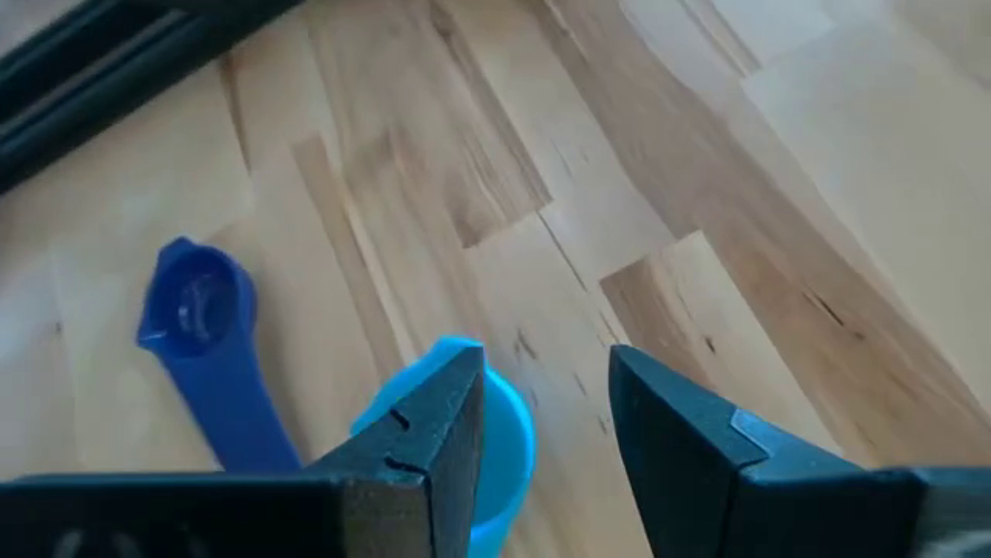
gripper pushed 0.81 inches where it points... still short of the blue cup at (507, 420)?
Yes
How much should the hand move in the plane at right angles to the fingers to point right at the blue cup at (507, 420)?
0.4 inches to the left, 1.8 inches down
